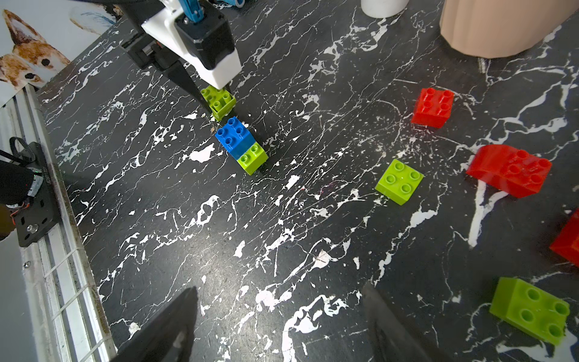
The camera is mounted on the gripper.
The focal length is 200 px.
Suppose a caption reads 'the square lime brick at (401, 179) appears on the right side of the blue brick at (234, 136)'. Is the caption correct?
yes
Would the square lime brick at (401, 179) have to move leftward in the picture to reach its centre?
yes
